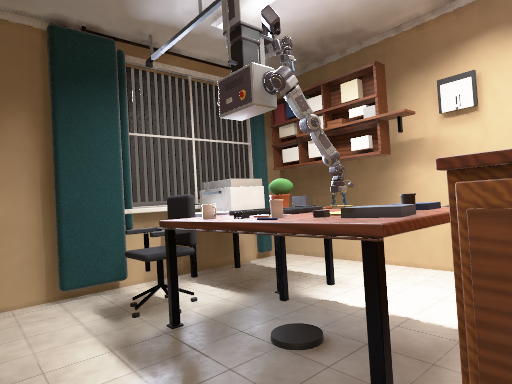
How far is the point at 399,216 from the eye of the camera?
1336 mm

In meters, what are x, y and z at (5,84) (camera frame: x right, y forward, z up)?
(-2.259, 3.064, 0.969)

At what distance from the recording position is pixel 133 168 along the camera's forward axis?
12.222ft

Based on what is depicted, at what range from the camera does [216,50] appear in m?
4.153

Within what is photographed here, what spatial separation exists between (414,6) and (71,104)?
11.543 ft

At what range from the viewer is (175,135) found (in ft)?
13.390

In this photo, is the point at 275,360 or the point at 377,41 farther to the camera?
the point at 377,41

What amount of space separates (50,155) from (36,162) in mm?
136

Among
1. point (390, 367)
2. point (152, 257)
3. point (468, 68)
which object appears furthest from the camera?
point (468, 68)

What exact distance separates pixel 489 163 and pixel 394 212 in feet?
1.454

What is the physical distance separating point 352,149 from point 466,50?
1411 millimetres

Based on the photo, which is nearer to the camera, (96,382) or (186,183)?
(96,382)

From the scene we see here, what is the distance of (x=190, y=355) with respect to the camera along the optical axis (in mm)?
1896

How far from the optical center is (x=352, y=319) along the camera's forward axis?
2.297 metres

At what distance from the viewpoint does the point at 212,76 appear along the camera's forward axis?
4.454 metres

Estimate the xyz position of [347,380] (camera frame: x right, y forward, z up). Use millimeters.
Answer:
(416, 1545, -857)

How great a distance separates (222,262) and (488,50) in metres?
3.685

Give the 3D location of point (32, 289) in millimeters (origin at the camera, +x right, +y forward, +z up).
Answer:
(-2043, 3107, -891)

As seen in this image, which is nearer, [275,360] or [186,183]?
[275,360]

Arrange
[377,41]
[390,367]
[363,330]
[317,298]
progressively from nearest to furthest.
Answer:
[390,367] < [363,330] < [317,298] < [377,41]

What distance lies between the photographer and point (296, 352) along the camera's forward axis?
185.5 cm

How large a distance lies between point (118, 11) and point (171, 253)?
240.5 cm

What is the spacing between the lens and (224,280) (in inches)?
144.51
